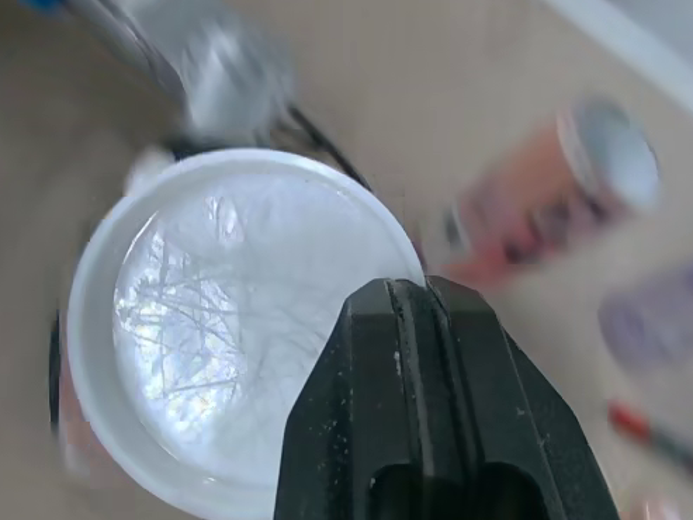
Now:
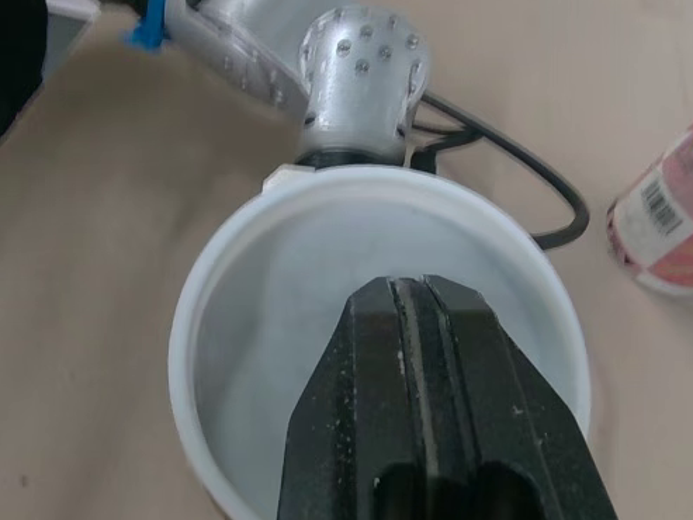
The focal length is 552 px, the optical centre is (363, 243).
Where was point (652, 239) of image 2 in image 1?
[442, 252]
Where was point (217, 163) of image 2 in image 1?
[89, 121]
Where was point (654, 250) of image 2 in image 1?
[442, 260]
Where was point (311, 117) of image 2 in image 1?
[185, 107]
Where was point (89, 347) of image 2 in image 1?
out of view
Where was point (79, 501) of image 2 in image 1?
out of view
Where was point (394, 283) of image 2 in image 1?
on the gripper
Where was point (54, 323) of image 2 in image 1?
out of view
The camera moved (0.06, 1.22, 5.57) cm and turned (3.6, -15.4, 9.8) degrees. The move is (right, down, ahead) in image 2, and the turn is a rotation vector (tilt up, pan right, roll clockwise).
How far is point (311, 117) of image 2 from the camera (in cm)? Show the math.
In image 1: (185, 107)
Lens distortion: small
Corrected for the turn = (185, 107) rotated by (-3.6, 15.4, -9.8) degrees = (324, 167)
Parallax in y = 167 − 117 = 50 px
Pixels from centre = 167 − 243 = -76 px
Depth = (focal length × move down − pixels from centre × move ahead) ÷ parallax = (552 × 1.22 − (-76) × 5.57) ÷ 50 = (673.44 − (-423.32)) ÷ 50 = 1096.76 ÷ 50 = 21.9 cm
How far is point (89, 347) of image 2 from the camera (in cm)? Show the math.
In image 1: out of view, so can't triangulate
Depth by eye ≈ 21.9 cm
